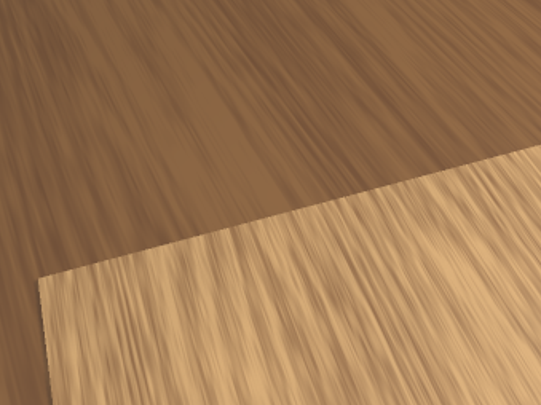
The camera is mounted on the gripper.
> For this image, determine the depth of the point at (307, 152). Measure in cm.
The point at (307, 152) sits about 44.3 cm away.
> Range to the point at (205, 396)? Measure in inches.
13.1 in or so.
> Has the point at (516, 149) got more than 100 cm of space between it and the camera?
no
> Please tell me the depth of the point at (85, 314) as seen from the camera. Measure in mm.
I'd say 361 mm.
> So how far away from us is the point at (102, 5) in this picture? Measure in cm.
Maybe 55.0 cm.
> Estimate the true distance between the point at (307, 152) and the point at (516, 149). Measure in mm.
They're about 153 mm apart.
